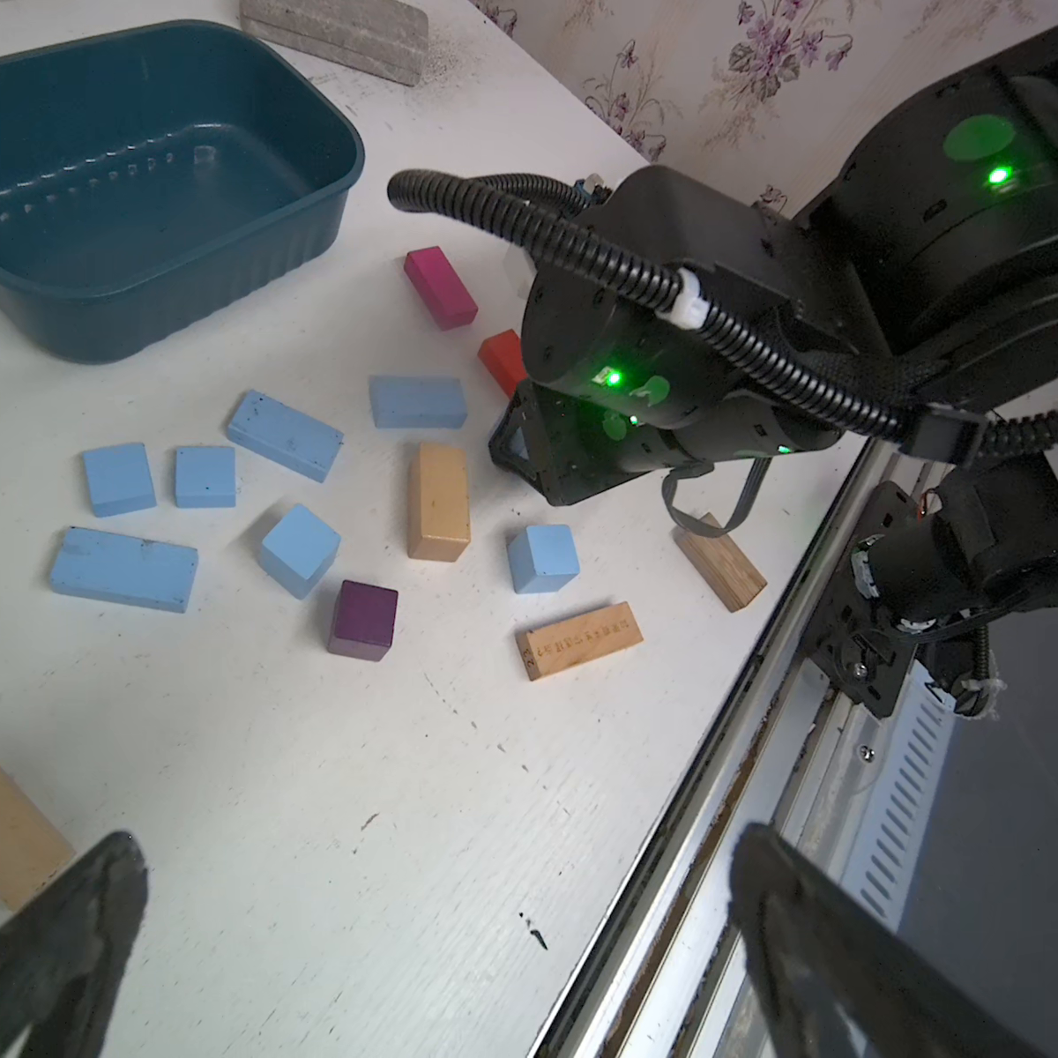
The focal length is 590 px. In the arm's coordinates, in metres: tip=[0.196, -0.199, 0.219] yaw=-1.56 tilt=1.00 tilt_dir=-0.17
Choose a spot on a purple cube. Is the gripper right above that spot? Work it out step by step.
Purple cube: at (361, 633)
Where the gripper would land: (322, 865)
Offset right in the picture ≈ 0.007 m
Offset up in the picture ≈ 0.095 m
Picture right, in the arm's axes = (cos(yaw), sin(yaw)) = (cos(-1.56), sin(-1.56)) = (0.011, -1.000)
Picture up, in the arm's axes = (-sin(yaw), cos(yaw)) = (1.000, 0.011)
Move = offset right × picture right + offset up × picture up = 0.007 × (0.011, -1.000) + 0.095 × (1.000, 0.011) = (0.095, -0.006) m
New position = tip + move = (0.196, -0.199) + (0.095, -0.006) = (0.291, -0.205) m
Length of the move = √(0.095² + (-0.006)²) = 0.095 m
Lined up (within 0.02 m)? 0.095 ≥ 0.02, so no
